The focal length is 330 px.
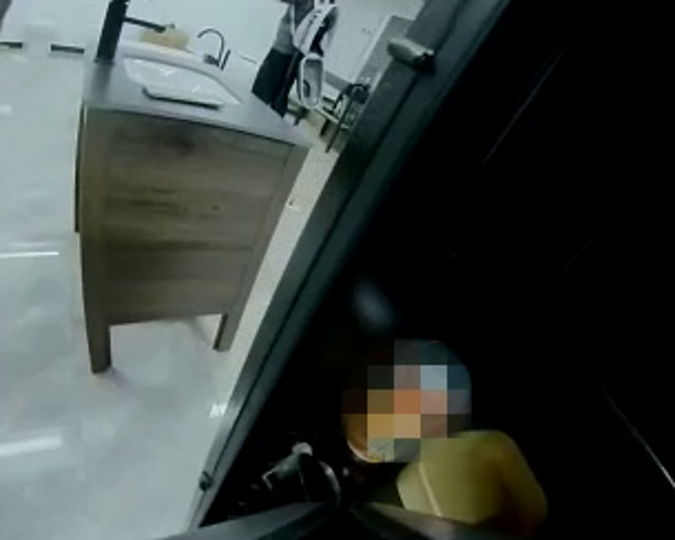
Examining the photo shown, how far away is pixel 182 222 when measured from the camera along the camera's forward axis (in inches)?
28.95

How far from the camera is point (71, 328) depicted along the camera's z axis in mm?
915

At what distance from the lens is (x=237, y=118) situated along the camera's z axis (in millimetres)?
708

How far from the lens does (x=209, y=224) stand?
0.782 metres

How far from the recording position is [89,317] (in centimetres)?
72.2

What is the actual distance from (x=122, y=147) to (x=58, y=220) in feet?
3.637

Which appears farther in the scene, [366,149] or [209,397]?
[209,397]

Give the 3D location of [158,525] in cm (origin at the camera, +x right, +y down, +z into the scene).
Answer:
(-43.9, 58.0, 59.3)

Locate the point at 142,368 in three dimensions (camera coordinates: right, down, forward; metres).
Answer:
(-0.603, 0.281, 0.920)

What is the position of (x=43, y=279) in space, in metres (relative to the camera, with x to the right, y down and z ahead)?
(-1.054, -0.012, 1.002)

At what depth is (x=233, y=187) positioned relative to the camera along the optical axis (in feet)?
2.475

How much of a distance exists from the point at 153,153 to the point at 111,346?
66.0 cm

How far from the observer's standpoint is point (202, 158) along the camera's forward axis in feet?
2.189

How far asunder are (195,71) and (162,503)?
50.49 inches

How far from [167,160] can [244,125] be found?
17.5 cm

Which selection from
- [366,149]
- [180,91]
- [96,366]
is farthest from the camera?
[96,366]

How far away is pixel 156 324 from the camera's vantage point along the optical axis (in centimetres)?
107.5

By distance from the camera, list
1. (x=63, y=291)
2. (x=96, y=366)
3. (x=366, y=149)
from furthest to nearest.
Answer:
(x=63, y=291) > (x=96, y=366) > (x=366, y=149)

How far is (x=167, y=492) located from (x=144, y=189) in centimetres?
70.7

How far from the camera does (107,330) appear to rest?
78.9cm

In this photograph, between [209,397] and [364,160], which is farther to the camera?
[209,397]

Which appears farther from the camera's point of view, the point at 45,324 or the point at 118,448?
the point at 45,324

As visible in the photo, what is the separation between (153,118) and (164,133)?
0.037 meters
